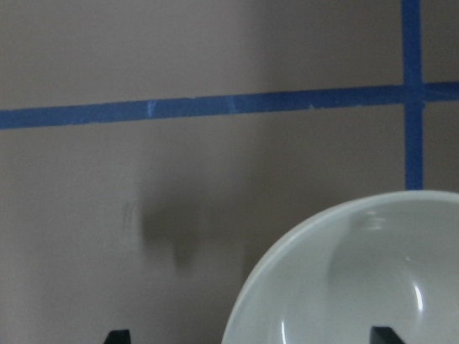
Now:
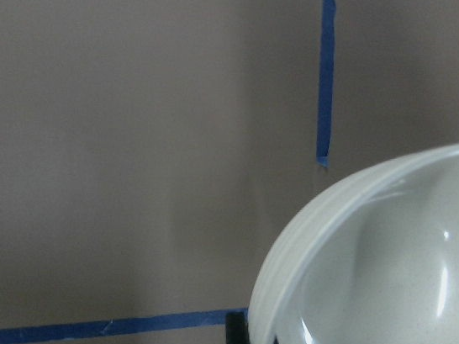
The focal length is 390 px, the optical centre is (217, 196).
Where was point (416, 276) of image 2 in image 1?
out of view
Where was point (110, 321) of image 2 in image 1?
out of view
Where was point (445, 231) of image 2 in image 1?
out of view
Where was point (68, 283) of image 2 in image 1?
out of view
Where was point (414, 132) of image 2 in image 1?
out of view
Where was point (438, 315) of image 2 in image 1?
out of view
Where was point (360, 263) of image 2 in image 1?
out of view
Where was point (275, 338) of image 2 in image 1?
on the gripper
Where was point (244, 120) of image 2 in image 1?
out of view
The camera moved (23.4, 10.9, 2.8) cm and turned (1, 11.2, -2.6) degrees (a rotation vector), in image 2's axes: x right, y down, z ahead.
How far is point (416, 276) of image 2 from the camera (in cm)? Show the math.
Match in image 1: out of view, so can't triangulate
Estimated depth ≈ 19.1 cm
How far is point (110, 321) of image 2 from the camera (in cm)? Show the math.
Match in image 1: out of view, so can't triangulate
Estimated depth ≈ 23.8 cm
